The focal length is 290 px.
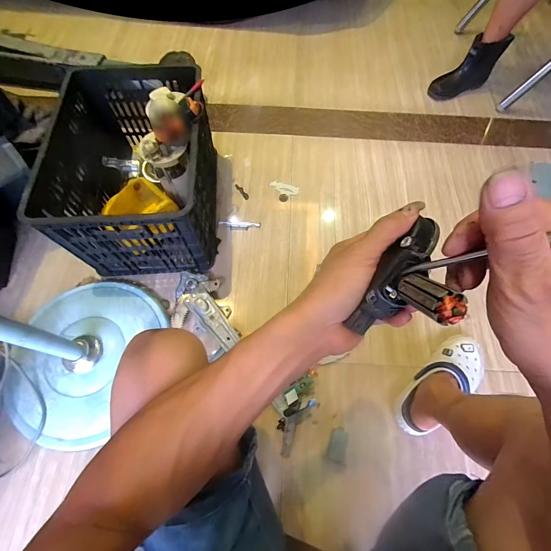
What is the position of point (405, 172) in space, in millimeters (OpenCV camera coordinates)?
(433, -343, 956)

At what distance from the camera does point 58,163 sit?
0.65m

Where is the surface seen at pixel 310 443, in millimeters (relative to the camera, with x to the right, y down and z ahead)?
(80, 386, 657)

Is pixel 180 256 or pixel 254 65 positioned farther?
pixel 254 65

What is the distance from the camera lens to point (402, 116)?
104.7 centimetres

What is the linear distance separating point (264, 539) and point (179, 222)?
0.53 meters

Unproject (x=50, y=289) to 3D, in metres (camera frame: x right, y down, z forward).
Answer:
(-0.620, 0.038, 0.791)

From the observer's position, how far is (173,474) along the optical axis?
0.690 ft

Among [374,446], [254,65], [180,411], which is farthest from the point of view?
[254,65]

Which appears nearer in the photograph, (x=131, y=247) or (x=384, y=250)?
(x=384, y=250)

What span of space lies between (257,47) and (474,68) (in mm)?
843

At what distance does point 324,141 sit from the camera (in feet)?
3.31

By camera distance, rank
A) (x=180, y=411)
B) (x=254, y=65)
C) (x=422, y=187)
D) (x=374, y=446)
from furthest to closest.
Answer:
(x=254, y=65) > (x=422, y=187) > (x=374, y=446) > (x=180, y=411)

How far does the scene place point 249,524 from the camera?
31.6 cm

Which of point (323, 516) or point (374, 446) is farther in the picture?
point (374, 446)

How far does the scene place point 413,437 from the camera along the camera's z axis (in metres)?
0.66

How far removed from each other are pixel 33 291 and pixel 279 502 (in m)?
0.81

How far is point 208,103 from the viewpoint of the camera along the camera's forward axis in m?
1.08

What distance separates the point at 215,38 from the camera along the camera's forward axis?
1.23 meters

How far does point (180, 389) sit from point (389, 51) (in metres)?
1.51

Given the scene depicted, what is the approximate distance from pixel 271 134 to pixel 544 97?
1.07 metres

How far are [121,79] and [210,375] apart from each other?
2.857 ft

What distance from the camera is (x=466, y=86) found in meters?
1.06
